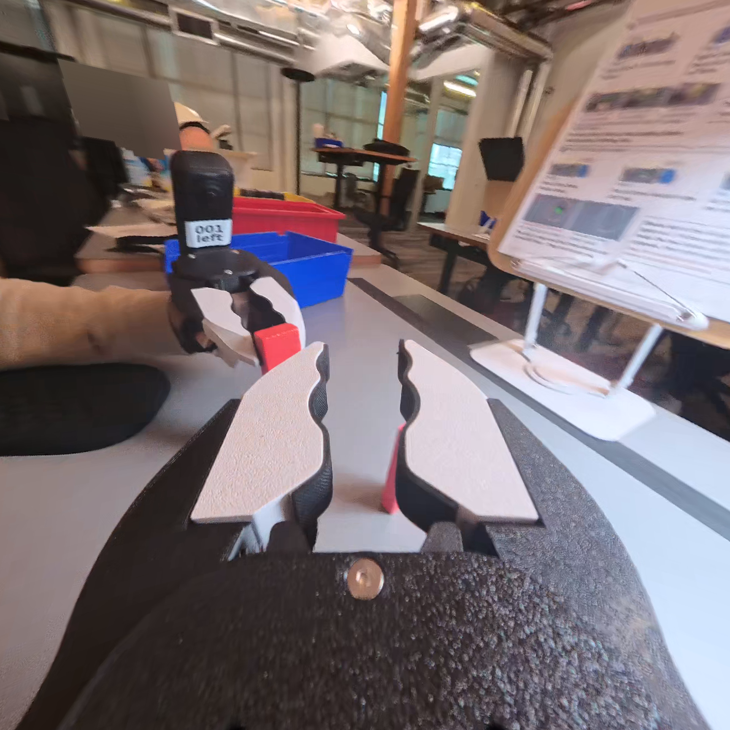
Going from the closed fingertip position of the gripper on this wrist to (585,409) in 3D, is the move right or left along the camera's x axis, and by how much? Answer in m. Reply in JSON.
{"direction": "right", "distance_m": 0.298}

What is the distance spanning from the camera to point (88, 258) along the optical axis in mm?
636

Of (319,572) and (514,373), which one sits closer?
(319,572)

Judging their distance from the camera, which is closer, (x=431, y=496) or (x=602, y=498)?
(x=431, y=496)

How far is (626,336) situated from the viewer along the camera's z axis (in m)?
2.521

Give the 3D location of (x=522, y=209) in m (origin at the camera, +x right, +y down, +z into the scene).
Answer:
(0.225, -0.223, 0.438)

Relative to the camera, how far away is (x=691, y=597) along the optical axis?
229 mm

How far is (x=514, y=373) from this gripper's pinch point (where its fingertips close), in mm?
405

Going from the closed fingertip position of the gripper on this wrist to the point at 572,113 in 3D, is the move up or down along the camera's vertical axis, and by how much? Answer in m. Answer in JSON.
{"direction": "up", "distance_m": 0.318}

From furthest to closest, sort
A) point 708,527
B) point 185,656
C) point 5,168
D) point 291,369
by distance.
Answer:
1. point 5,168
2. point 708,527
3. point 291,369
4. point 185,656

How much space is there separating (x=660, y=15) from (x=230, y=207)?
0.515m

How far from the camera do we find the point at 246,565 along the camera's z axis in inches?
2.02

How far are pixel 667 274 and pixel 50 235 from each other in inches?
55.61

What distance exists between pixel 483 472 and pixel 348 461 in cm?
24.6

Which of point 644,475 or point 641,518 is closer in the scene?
point 641,518

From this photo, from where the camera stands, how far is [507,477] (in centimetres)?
7.0

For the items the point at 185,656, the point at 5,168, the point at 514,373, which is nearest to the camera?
the point at 185,656

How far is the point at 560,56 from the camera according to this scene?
3.929m

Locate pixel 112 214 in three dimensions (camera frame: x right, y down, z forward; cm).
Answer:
(-86.8, -51.8, 105.2)

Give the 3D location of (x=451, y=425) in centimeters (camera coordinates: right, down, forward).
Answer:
(2.4, 1.7, 8.4)

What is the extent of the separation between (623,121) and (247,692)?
0.553 metres

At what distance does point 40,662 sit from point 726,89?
691mm

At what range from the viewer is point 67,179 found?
1006mm

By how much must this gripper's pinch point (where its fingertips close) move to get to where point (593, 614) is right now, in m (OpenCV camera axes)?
(0.037, 0.048, -0.095)

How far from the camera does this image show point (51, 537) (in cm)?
21.7

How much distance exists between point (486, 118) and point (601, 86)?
5414mm

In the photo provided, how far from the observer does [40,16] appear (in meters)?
4.053
